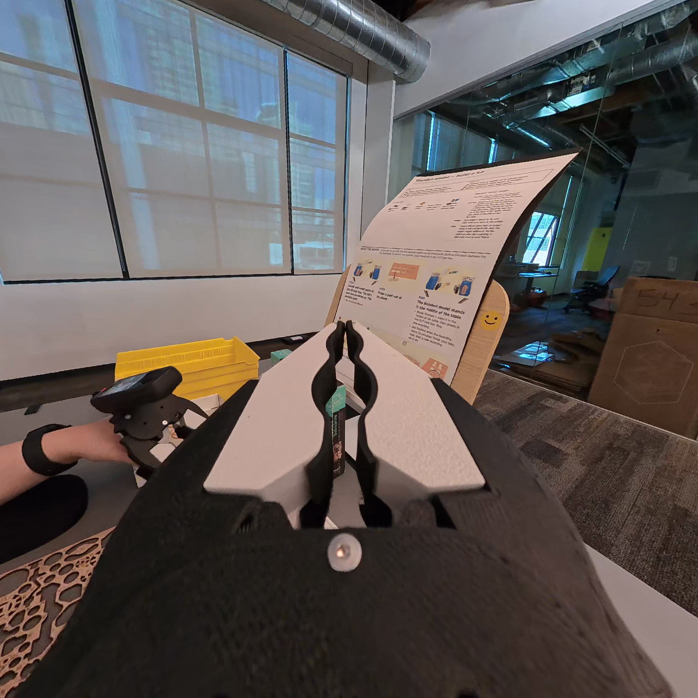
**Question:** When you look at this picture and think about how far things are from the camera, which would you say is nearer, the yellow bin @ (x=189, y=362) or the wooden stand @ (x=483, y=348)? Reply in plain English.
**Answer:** It looks like the wooden stand is nearer.

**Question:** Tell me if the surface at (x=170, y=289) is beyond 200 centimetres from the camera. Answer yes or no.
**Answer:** Yes

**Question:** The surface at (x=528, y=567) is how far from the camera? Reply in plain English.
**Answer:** Roughly 5.2 centimetres.

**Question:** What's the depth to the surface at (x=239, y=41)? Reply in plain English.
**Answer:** That's 248.1 centimetres.

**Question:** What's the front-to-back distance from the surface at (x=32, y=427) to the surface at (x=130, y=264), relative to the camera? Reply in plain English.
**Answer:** 187.6 centimetres farther.

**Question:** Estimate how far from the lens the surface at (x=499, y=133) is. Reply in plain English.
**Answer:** It's roughly 439.5 centimetres from the lens.

